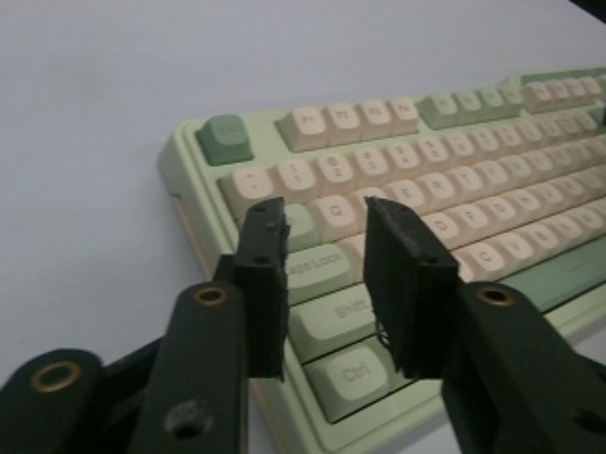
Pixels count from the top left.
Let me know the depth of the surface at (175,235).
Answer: The surface at (175,235) is at a depth of 6.8 inches.
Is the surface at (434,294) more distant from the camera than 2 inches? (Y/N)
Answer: Y
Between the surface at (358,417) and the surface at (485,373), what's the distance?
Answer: The real-world distance between the surface at (358,417) and the surface at (485,373) is approximately 2.8 inches.
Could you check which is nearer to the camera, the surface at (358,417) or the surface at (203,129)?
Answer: Between the surface at (203,129) and the surface at (358,417), the nearer to the camera turns out to be the surface at (358,417).
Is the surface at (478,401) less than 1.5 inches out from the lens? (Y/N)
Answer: N
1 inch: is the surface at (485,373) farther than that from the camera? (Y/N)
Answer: Y
